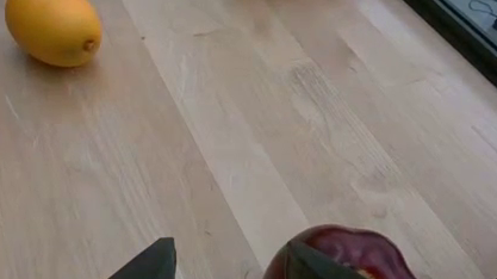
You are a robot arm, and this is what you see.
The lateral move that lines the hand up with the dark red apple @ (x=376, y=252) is 6.8 centimetres right.
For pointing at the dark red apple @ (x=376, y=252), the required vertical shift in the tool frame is down.
